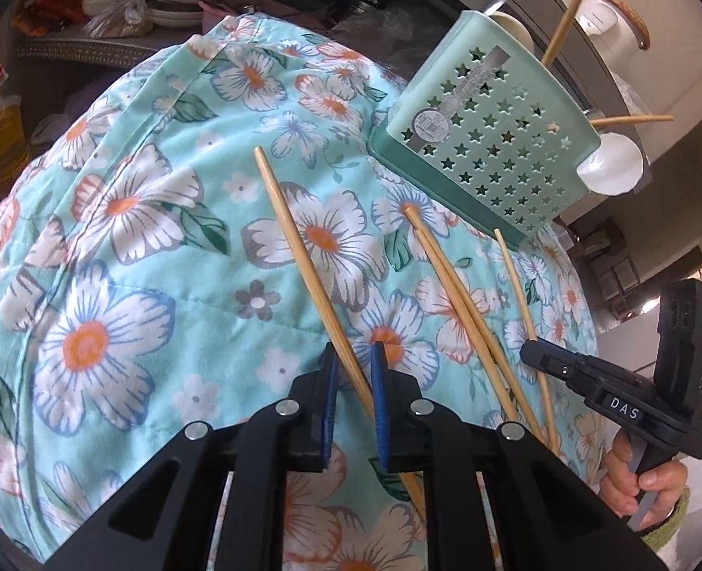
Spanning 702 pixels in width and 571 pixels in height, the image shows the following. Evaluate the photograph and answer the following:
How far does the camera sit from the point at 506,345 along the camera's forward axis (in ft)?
0.647

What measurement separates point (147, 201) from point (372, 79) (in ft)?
0.838

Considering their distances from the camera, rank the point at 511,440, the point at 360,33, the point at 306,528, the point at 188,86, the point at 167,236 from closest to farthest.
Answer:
the point at 511,440 → the point at 306,528 → the point at 167,236 → the point at 188,86 → the point at 360,33

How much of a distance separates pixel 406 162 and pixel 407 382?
175 mm

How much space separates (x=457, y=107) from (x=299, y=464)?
8.48 inches

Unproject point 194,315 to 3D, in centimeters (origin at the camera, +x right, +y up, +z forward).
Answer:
(-5.8, -1.2, 9.9)

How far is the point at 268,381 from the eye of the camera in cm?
10.4

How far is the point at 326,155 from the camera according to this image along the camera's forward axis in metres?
0.169

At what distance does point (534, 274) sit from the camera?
25.7 cm

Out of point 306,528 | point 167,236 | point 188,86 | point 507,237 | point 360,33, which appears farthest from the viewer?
point 360,33

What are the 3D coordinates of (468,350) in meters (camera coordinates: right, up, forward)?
(0.073, -0.040, 0.171)

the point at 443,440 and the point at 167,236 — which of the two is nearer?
the point at 443,440

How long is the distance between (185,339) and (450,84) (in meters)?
0.209

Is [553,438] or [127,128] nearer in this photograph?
[127,128]

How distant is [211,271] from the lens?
110 mm

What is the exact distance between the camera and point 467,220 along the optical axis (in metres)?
0.238

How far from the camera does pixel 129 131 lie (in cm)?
10.8

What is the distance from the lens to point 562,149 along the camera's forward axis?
0.164 metres

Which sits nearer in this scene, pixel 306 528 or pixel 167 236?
pixel 306 528

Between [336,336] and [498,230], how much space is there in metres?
0.198

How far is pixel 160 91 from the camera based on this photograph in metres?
0.117

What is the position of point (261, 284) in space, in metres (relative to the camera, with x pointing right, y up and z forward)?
(-0.037, 0.000, 0.119)
